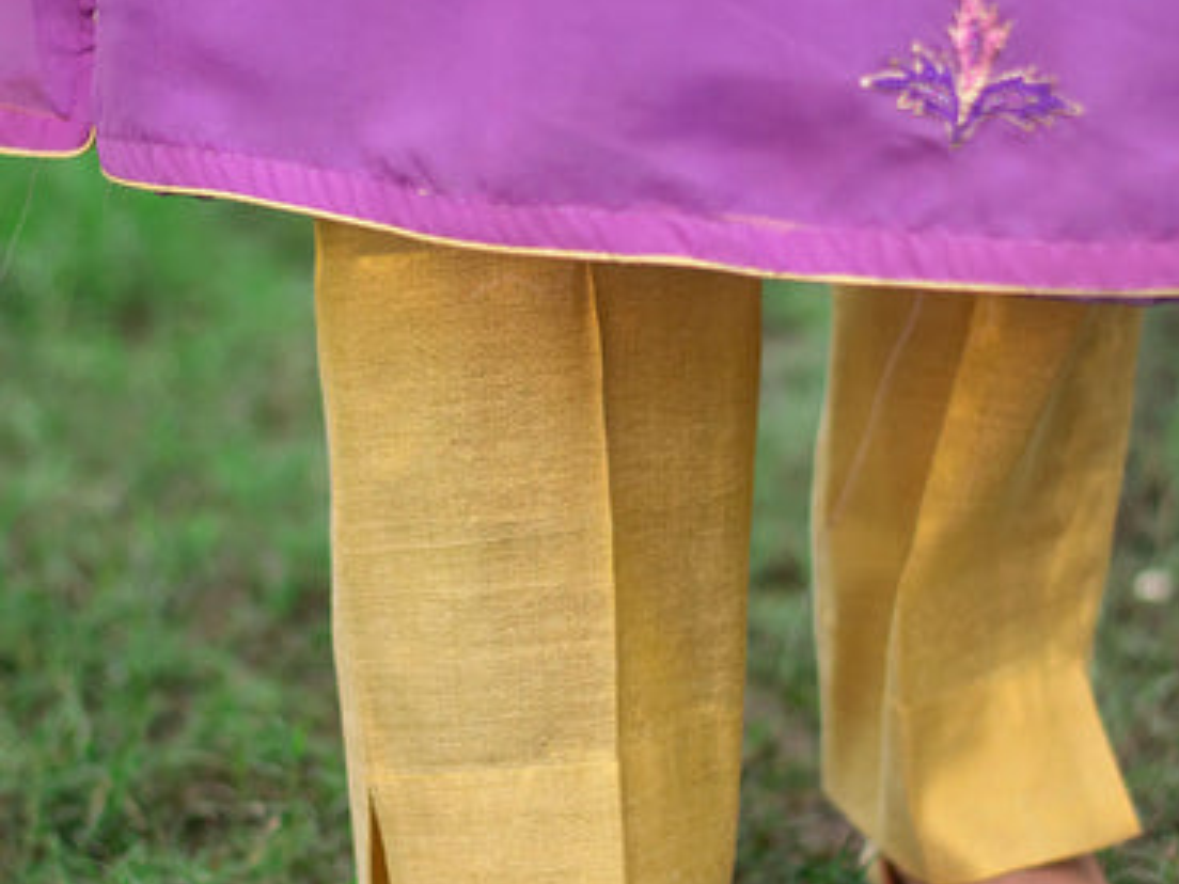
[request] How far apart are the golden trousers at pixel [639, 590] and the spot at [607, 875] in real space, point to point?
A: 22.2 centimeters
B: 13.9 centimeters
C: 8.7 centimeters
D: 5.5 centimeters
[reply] C
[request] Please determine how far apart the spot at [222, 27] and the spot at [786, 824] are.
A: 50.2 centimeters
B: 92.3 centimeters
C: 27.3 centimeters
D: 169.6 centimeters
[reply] A
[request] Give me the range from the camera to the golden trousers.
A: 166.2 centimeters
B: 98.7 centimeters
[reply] B
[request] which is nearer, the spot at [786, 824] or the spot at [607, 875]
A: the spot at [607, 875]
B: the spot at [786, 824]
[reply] A
